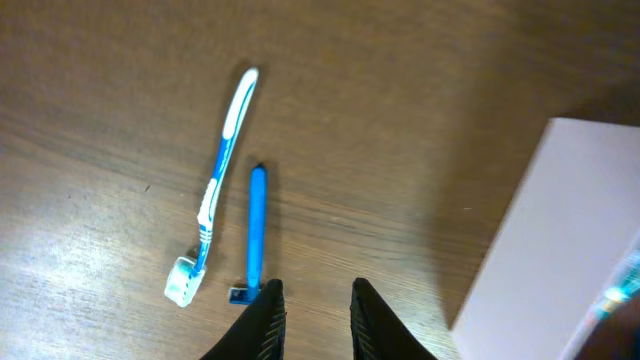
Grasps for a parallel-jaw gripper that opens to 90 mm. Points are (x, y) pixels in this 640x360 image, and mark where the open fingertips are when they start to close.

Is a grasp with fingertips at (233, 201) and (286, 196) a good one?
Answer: Yes

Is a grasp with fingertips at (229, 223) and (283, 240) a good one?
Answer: Yes

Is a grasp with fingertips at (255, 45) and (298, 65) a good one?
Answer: No

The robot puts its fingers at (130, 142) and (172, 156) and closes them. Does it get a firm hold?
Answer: No

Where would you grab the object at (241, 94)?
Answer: [[194, 184], [235, 201]]

